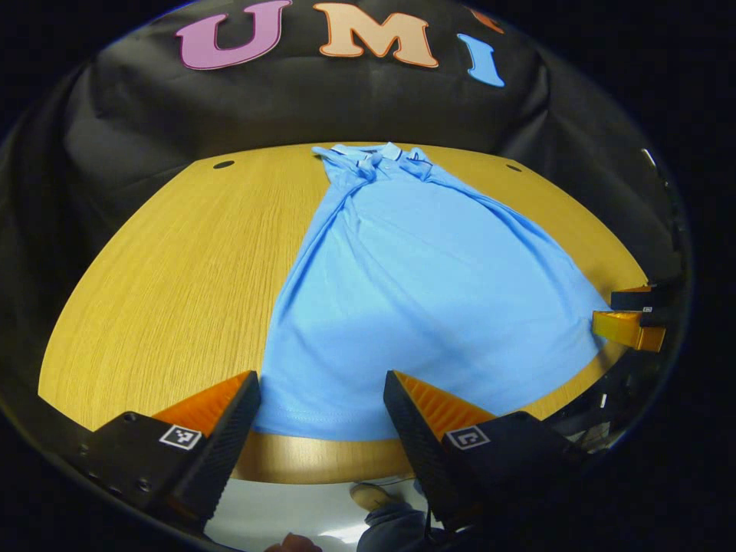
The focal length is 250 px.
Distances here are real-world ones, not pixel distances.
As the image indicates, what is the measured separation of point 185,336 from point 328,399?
0.408ft

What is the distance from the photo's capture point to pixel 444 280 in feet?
0.70

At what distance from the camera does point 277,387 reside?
0.14 meters

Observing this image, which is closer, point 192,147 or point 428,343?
point 428,343

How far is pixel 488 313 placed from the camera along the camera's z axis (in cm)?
18.9

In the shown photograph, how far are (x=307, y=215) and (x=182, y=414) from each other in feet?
0.87

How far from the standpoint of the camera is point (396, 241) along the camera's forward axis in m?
0.25

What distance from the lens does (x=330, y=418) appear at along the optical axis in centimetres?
12.6

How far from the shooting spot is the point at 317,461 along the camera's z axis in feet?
0.34

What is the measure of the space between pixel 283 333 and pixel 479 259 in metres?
0.20

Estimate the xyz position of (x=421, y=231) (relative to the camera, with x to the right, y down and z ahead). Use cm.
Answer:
(6.0, -5.5, 26.2)

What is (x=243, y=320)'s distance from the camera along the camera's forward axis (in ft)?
0.55

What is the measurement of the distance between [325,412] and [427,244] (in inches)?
7.78

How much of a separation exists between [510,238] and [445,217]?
9.2cm

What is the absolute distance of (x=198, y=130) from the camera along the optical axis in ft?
1.40

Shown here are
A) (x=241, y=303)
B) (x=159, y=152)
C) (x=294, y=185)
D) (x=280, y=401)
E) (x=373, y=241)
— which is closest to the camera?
(x=280, y=401)

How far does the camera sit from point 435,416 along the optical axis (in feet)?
0.30

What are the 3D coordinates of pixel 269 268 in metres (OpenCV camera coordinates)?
(-0.090, -0.008, 0.213)

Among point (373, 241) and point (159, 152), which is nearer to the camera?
point (373, 241)

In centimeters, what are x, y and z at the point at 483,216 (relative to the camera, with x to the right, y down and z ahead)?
(16.0, -9.1, 30.0)

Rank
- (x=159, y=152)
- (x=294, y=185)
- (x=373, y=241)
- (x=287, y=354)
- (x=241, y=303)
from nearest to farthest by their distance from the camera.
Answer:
(x=287, y=354), (x=241, y=303), (x=373, y=241), (x=294, y=185), (x=159, y=152)

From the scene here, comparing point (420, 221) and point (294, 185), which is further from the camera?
point (294, 185)

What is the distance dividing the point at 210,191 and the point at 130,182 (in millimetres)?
447
